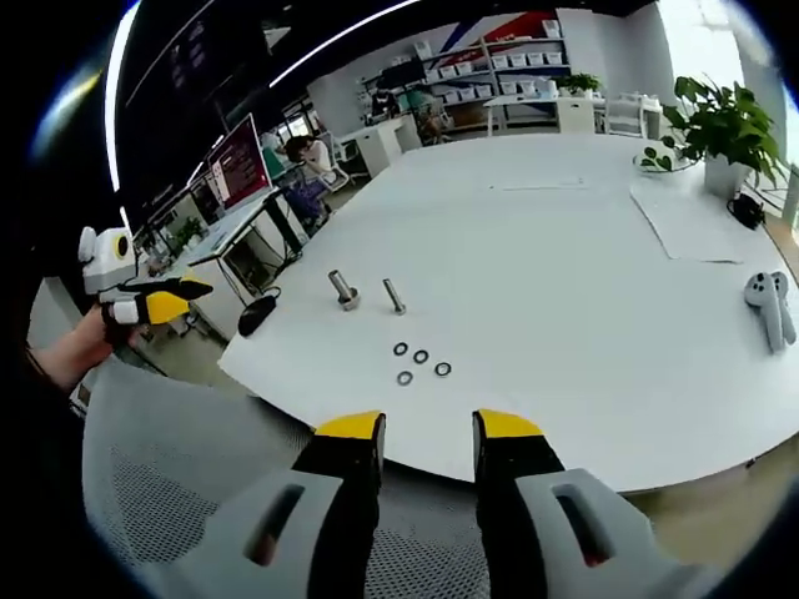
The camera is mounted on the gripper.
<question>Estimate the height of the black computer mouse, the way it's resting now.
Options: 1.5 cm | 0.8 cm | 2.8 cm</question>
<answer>2.8 cm</answer>
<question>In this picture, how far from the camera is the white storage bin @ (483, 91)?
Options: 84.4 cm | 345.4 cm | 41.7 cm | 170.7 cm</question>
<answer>345.4 cm</answer>
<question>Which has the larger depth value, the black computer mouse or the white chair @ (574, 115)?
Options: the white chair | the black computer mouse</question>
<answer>the white chair</answer>
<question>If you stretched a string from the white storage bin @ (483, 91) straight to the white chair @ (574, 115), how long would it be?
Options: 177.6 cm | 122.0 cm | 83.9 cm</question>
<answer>177.6 cm</answer>
